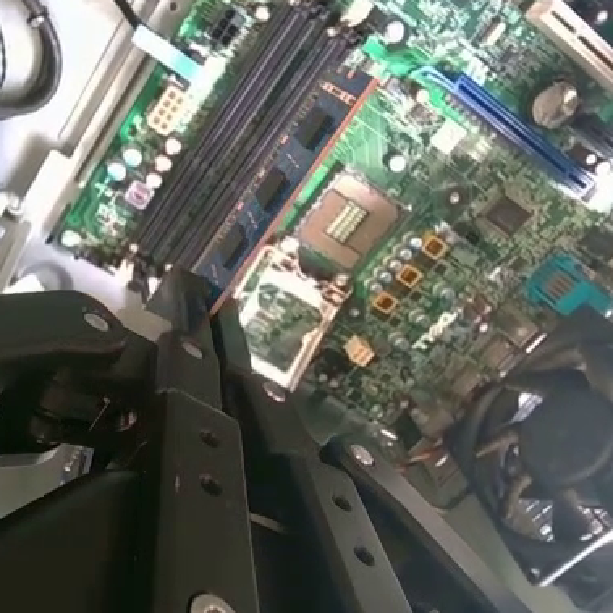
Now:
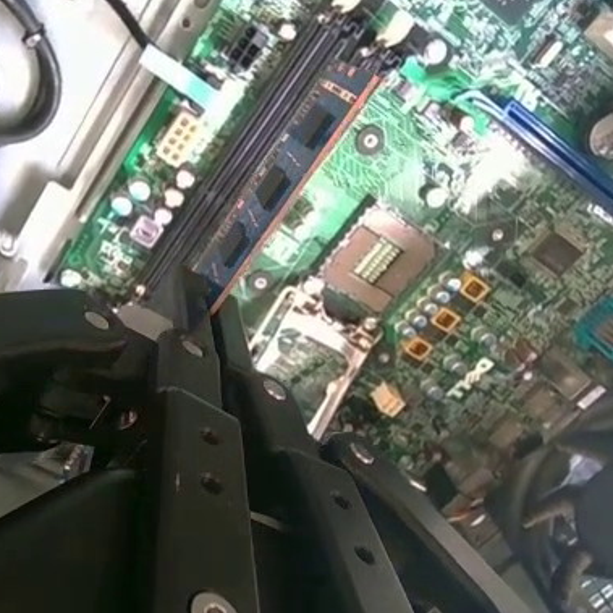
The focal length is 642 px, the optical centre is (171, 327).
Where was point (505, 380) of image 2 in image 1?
[465, 333]
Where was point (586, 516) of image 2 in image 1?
[528, 443]
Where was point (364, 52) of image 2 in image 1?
[330, 32]
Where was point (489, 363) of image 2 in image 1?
[450, 317]
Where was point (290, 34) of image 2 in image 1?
[265, 16]
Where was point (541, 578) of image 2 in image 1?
[490, 501]
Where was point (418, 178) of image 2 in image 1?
[381, 146]
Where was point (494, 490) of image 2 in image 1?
[452, 428]
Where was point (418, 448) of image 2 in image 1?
[387, 398]
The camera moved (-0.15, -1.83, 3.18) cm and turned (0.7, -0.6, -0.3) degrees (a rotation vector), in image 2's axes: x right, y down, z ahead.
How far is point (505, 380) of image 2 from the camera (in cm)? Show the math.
Match in image 1: (465, 333)
Lens distortion: small
Without the rotation = (465, 333) rotated by (-0.7, 0.6, 0.3) degrees = (473, 342)
Shift in y = 342 - 380 = -38 px
Pixels from centre = 342 - 327 = 15 px
Depth = (focal length * move down - pixels from centre * move ahead) / shift = (642 * (-1.83) - 15 * 3.18) / (-38) = (-1174.86 - 47.7) / (-38) = -1222.56 / (-38) = 32.2 cm
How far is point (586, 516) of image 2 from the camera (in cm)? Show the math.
Match in image 1: (528, 443)
Lens distortion: small
Without the rotation = (528, 443) rotated by (-0.7, 0.6, 0.3) degrees = (537, 454)
Shift in y = 454 - 516 = -62 px
Pixels from centre = 454 - 327 = 127 px
Depth = (focal length * move down - pixels from centre * move ahead) / shift = (642 * (-1.83) - 127 * 3.18) / (-62) = (-1174.86 - 403.86) / (-62) = -1578.72 / (-62) = 25.5 cm
